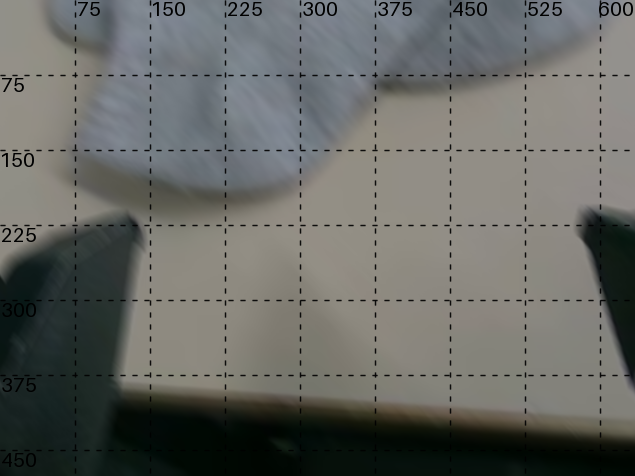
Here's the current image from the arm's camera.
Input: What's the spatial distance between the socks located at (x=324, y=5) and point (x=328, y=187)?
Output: It comes to 5 cm.
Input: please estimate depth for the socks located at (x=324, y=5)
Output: Roughly 17 cm from the viewpoint.
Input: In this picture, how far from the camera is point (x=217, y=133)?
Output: I'd say 17 cm.
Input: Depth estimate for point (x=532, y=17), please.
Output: 18 cm or so.
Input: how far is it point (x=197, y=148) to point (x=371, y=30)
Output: Around 6 cm.
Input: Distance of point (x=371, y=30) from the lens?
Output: 17 cm or so.
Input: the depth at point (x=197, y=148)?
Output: 17 cm or so.
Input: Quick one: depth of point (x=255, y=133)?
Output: I'd say 17 cm.
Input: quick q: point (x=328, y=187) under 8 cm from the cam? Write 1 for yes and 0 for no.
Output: 0
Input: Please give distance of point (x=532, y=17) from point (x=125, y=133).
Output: Just about 12 cm.
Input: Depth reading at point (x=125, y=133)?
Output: Estimated at 18 cm.
